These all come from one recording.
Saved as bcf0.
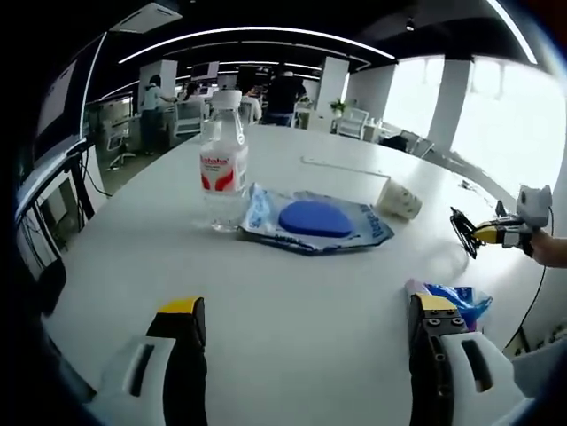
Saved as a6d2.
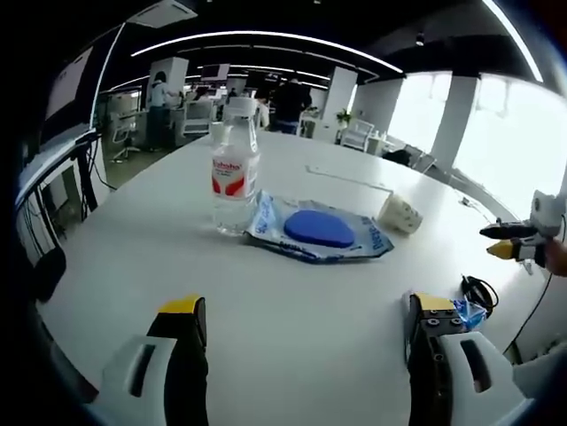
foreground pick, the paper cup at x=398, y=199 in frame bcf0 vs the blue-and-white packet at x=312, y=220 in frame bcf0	the blue-and-white packet
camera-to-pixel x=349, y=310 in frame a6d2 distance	188 millimetres
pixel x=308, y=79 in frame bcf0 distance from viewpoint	4720 millimetres
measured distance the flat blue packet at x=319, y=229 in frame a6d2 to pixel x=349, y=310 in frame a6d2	131 millimetres
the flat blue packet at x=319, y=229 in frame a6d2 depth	282 millimetres
